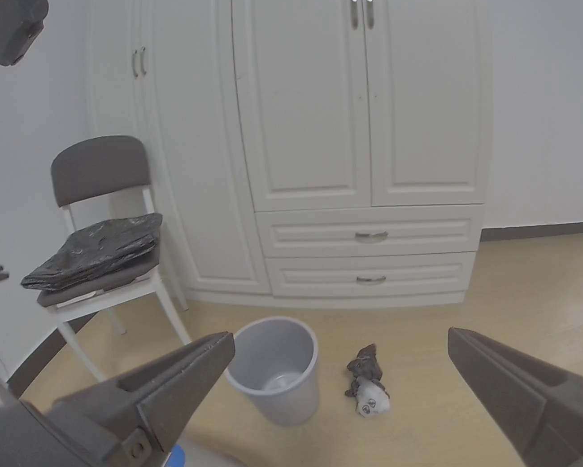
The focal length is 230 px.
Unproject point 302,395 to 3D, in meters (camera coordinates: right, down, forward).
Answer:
(0.013, 0.370, 0.475)

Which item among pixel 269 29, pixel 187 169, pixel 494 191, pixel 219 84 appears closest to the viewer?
pixel 269 29

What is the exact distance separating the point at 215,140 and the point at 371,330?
87.0 centimetres

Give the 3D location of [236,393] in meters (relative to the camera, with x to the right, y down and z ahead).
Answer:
(-0.192, 0.502, 0.662)

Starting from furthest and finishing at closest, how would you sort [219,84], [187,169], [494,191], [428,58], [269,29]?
[494,191]
[187,169]
[219,84]
[269,29]
[428,58]

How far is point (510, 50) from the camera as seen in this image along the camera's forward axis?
664 millimetres

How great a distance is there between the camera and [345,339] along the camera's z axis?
0.79m

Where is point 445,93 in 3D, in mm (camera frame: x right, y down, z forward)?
(430, -406, 506)

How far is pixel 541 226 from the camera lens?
1.00m

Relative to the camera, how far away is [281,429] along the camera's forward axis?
0.54 m

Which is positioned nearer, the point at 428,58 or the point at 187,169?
the point at 428,58

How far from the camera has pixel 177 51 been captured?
0.64 meters

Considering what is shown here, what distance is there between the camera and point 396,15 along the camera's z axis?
0.45m

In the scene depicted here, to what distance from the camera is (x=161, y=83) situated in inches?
27.44

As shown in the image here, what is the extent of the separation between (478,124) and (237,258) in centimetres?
97.5

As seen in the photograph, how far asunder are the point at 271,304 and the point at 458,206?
83.5 cm

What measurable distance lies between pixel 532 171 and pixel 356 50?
4.321 ft

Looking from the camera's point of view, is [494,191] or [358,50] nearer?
[358,50]

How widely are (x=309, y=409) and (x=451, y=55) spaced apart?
106.0cm

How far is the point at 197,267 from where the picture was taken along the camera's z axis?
1.01 m

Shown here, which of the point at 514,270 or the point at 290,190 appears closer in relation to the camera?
the point at 290,190

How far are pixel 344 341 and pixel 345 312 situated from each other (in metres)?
0.15

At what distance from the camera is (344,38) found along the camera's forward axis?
51.6 cm
